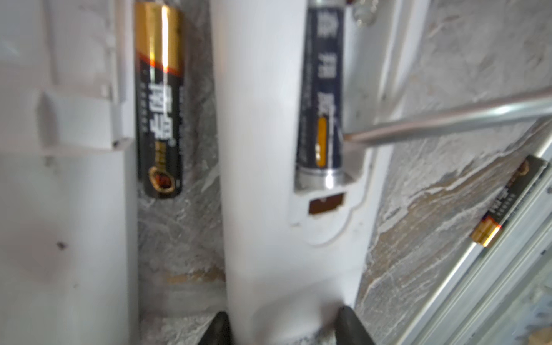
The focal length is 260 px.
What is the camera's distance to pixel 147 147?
67mm

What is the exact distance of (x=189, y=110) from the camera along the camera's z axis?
0.237ft

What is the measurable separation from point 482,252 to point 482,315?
0.06 meters

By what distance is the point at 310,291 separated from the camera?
7.8 cm

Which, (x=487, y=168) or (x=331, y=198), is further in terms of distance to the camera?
(x=487, y=168)

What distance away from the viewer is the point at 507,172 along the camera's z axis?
11.2 centimetres

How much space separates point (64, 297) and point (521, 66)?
0.16 metres

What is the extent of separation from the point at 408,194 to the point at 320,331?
2.33 inches

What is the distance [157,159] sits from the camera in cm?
6.8

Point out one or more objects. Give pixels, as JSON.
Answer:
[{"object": "white remote control", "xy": [260, 137]}, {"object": "batteries", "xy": [320, 97]}, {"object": "orange-handled screwdriver", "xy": [500, 108]}]

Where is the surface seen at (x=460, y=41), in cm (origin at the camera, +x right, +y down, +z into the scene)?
(5.9, -3.9, 8.2)

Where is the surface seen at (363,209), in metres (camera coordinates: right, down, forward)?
(0.025, 0.010, 0.074)

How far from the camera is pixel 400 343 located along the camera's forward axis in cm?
14.9

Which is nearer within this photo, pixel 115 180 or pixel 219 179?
pixel 115 180

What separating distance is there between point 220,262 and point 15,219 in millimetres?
56

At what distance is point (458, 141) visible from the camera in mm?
98

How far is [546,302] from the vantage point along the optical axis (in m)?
0.17

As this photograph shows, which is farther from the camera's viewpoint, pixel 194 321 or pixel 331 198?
pixel 194 321
